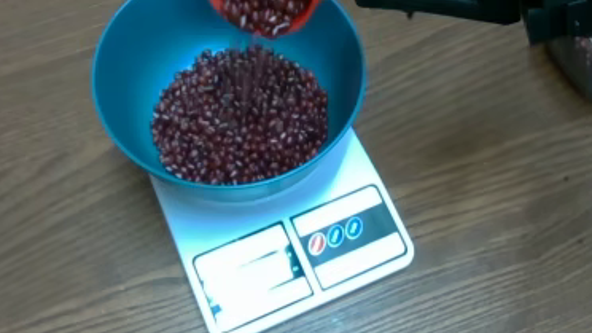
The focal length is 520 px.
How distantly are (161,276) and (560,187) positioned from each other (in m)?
0.31

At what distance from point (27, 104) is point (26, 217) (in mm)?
100

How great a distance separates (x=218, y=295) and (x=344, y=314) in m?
0.09

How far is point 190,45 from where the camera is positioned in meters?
0.39

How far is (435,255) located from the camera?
0.38m

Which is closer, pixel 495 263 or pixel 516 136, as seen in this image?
pixel 495 263

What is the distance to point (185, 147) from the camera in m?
0.35

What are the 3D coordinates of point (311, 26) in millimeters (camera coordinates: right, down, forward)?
(10, -97, 368)

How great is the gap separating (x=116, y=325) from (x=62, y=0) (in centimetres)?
30.0

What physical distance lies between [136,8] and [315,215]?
184 mm

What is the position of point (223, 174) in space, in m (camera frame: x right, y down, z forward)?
(-0.048, 0.006, 0.338)

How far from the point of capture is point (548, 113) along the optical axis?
1.417 feet

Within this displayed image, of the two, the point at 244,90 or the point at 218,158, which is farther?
the point at 244,90

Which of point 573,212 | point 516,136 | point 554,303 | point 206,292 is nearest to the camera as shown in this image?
point 206,292

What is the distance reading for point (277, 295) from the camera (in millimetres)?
344

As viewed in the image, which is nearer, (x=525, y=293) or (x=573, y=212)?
(x=525, y=293)

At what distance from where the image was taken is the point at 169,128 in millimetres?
358

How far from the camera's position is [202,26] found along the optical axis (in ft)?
1.25

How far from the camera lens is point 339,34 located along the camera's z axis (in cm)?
34.8

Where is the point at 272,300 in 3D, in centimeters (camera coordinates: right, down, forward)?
(-1.6, 9.0, 34.2)

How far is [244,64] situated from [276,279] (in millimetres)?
158

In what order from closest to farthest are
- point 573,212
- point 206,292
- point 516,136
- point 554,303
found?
1. point 206,292
2. point 554,303
3. point 573,212
4. point 516,136

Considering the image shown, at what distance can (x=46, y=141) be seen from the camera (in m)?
0.41
